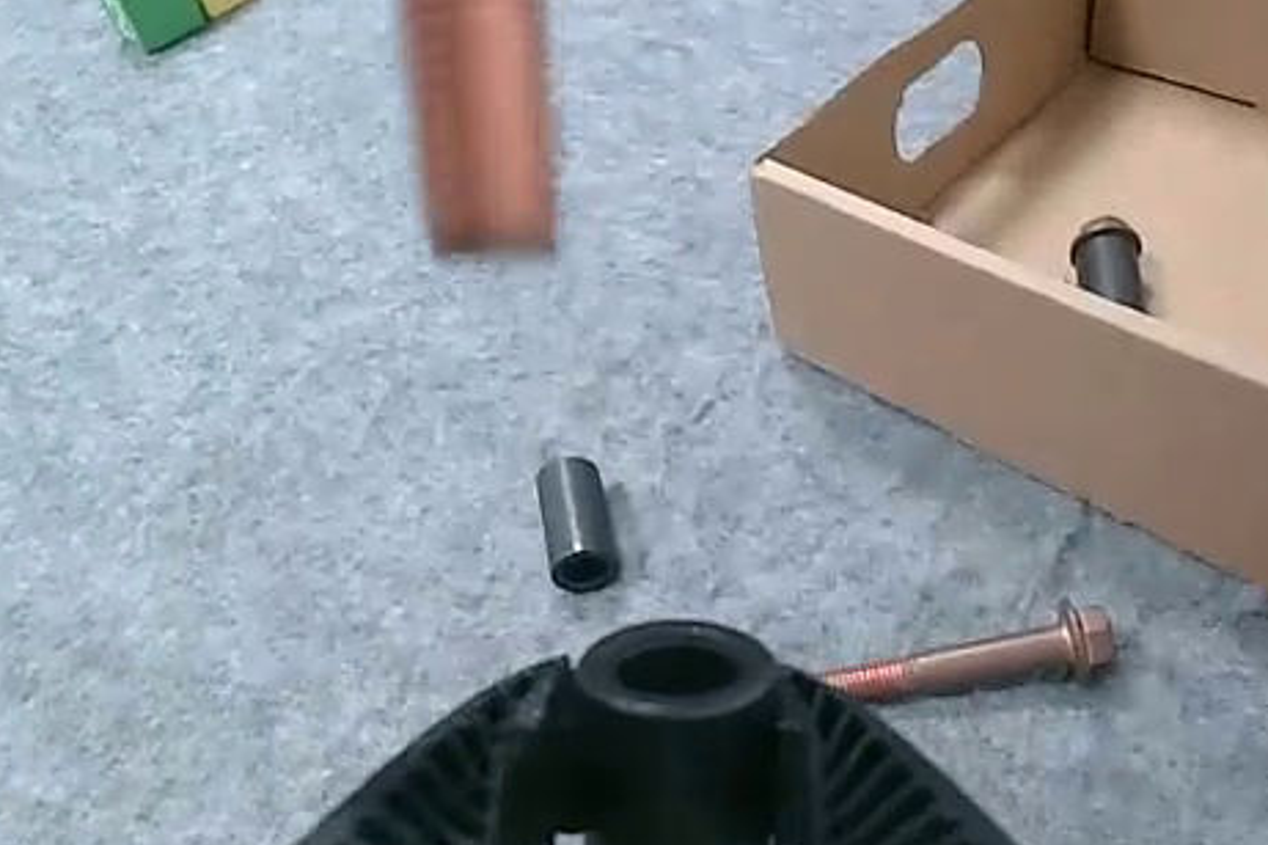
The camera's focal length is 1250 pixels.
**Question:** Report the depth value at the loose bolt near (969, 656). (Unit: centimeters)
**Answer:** 28.2 centimeters

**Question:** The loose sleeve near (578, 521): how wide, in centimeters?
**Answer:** 1.7 centimeters

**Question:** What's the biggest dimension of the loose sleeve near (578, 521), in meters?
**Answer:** 0.036 meters

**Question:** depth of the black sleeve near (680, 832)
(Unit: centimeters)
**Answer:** 12.1 centimeters

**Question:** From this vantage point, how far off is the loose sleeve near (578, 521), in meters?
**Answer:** 0.312 meters

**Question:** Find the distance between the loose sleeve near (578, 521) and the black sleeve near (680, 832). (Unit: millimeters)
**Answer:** 196 millimeters

